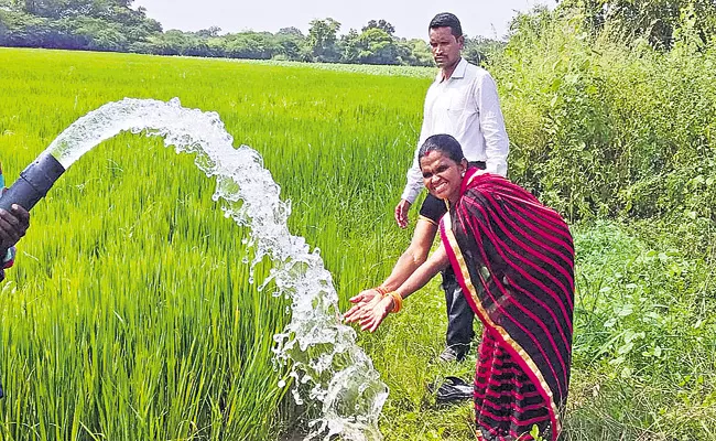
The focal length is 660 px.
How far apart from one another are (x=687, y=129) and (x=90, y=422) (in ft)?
15.2

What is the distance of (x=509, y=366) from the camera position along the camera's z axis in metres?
2.06

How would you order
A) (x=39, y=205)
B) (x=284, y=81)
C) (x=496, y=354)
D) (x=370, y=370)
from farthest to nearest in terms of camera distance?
(x=284, y=81) → (x=39, y=205) → (x=370, y=370) → (x=496, y=354)

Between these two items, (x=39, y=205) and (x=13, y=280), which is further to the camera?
(x=39, y=205)

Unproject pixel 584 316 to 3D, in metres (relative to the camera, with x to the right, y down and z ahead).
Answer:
(1.02, 0.43, 2.97)

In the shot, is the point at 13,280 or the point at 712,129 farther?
the point at 712,129

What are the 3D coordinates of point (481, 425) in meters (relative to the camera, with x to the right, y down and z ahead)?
(0.41, 0.68, 2.19)

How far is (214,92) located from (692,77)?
6.80m

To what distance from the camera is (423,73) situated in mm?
35125

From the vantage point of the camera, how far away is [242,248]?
2934mm

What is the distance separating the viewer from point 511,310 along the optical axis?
195 cm

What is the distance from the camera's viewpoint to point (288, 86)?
41.2ft

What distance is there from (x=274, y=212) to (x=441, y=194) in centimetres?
110

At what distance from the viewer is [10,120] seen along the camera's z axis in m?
5.93

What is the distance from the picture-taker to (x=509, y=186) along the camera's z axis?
6.35ft

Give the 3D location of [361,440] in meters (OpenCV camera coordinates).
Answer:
(0.01, 0.78, 2.34)

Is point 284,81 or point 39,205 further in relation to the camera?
point 284,81

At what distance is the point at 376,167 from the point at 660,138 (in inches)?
93.0

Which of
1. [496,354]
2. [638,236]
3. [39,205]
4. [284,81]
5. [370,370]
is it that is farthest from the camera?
[284,81]

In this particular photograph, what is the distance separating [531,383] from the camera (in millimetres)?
2025

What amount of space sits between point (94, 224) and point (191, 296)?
1.11 m

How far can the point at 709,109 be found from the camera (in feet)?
15.8

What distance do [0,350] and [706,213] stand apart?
4056 millimetres
